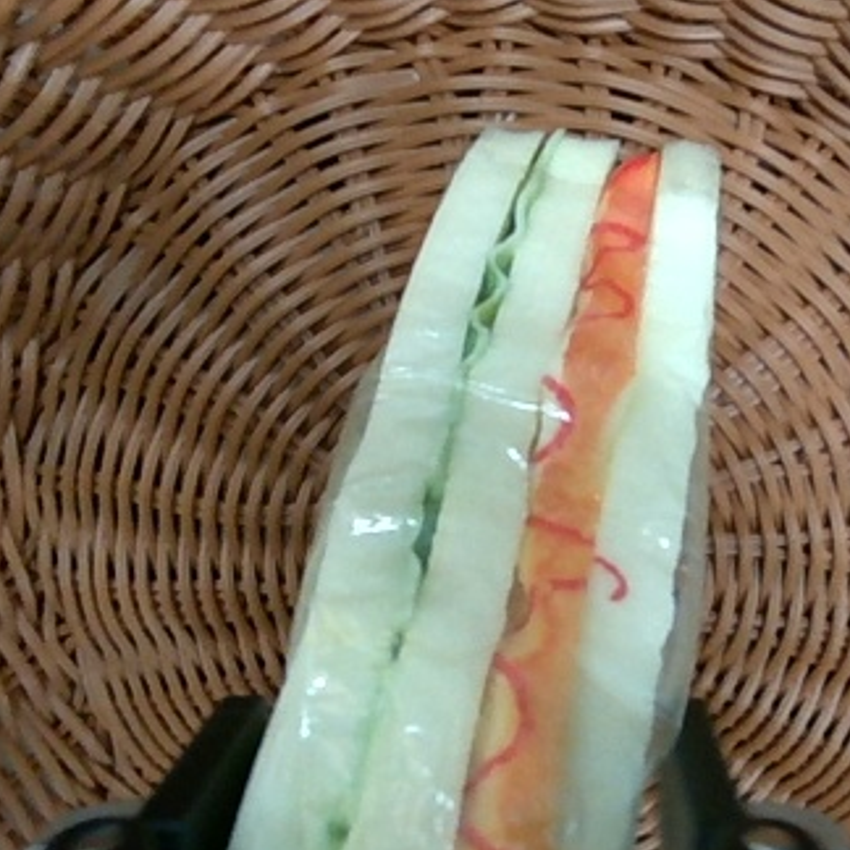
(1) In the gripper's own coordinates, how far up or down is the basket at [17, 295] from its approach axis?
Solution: up: 6.9 cm
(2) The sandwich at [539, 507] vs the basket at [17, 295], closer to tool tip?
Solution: the sandwich
